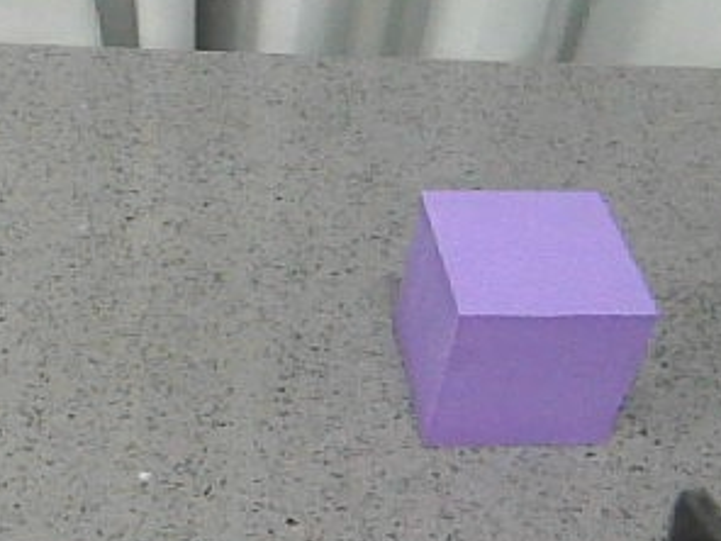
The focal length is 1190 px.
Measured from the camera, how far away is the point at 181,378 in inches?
15.90

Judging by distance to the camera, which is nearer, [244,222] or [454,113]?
[244,222]

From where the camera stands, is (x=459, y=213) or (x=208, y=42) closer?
(x=459, y=213)

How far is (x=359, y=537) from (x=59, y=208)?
0.189m

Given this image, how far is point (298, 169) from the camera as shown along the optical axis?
0.505m

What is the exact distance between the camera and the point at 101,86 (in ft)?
1.750

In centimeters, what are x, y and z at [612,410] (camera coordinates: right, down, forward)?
(8.0, 4.5, 39.6)

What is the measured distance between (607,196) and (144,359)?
0.215 metres

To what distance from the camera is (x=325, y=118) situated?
53.7 centimetres

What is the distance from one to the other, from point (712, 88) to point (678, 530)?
52.5 centimetres

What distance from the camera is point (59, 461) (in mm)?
370

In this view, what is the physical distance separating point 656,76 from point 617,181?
9.2 cm

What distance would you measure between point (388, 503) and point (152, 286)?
12.6 cm

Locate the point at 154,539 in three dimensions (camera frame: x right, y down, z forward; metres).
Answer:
(-0.062, 0.081, 0.353)

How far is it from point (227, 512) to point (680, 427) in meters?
0.158

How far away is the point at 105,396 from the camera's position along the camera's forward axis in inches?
15.49

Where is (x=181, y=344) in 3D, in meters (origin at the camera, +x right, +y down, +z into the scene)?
(-0.063, 0.026, 0.417)

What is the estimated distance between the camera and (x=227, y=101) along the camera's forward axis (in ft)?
1.764

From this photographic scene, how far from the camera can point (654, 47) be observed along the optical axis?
2.027 ft

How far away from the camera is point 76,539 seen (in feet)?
1.143

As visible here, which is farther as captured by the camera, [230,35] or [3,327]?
[230,35]

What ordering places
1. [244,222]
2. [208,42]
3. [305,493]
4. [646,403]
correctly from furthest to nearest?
[208,42], [244,222], [646,403], [305,493]

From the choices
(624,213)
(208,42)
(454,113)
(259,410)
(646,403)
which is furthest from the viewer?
(208,42)
